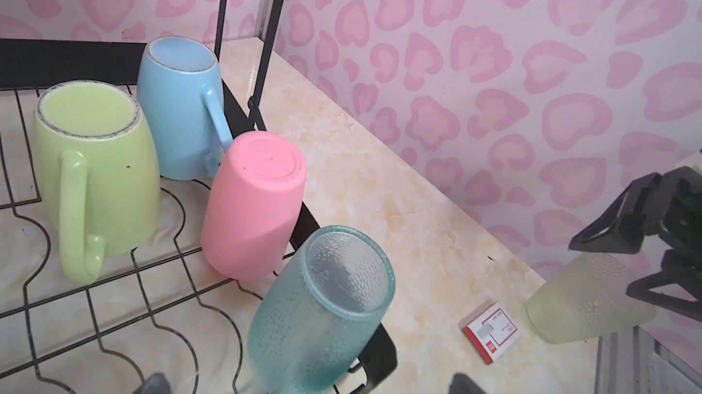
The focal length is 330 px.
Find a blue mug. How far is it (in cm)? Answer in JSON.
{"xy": [177, 113], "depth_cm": 28.0}
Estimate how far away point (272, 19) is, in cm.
26.7
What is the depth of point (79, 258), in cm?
20.8
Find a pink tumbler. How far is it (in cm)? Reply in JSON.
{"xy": [250, 209], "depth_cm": 23.1}
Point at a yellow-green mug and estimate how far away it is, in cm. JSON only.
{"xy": [94, 167], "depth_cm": 20.3}
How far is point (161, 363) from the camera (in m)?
0.234
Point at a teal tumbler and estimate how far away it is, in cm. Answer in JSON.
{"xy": [321, 314], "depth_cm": 17.4}
